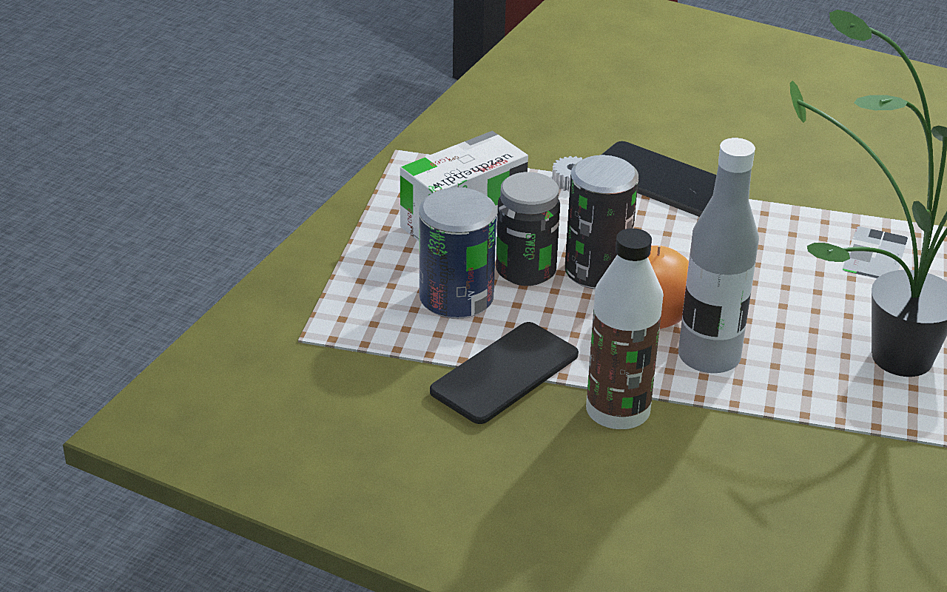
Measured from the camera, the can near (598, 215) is 5.2ft away.
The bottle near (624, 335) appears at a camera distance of 4.6ft.
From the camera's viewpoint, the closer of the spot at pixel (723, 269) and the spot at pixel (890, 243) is the spot at pixel (723, 269).
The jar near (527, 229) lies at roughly 5.2ft from the camera.
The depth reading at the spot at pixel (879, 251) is 4.8ft.
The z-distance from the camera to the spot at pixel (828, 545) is 4.5ft.
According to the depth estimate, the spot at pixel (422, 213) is 5.1ft from the camera.
